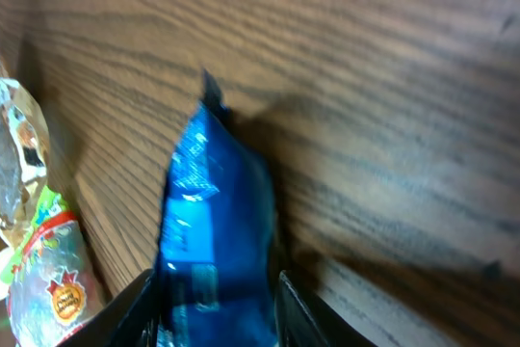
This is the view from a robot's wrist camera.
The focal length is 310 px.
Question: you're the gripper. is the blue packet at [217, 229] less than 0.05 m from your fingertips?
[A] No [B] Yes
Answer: [B] Yes

